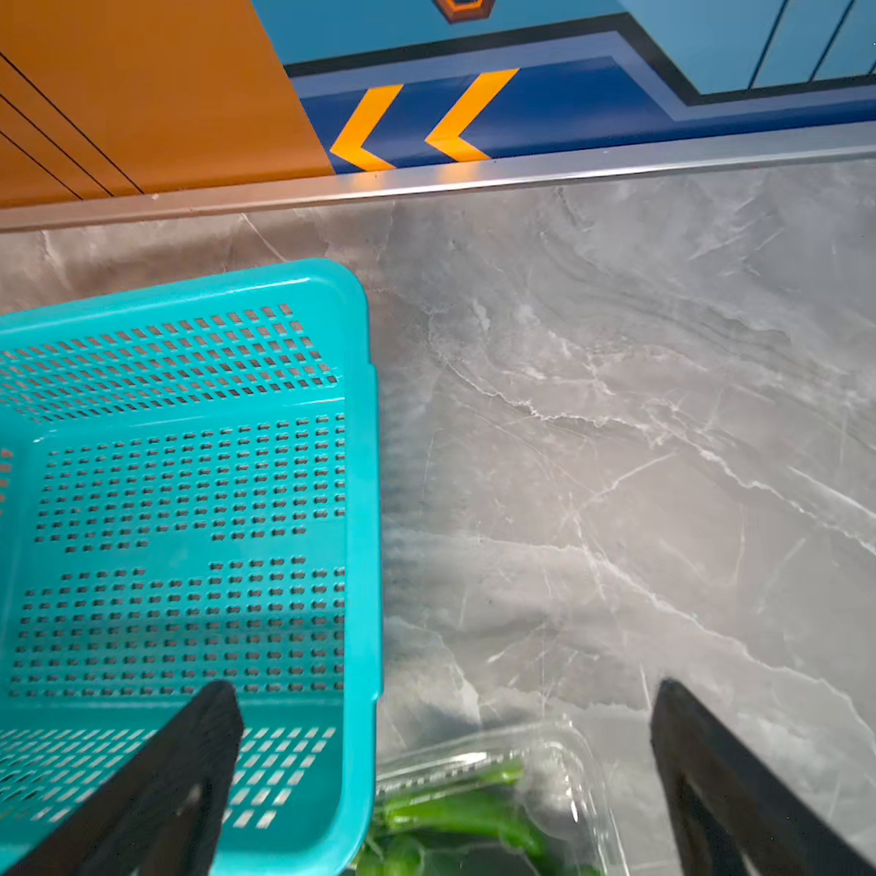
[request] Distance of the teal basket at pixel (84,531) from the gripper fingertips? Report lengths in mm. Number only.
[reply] 385
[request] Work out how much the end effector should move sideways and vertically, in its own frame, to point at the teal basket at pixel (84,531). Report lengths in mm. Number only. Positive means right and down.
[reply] (-271, 142)
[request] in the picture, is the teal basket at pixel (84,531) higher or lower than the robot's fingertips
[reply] higher
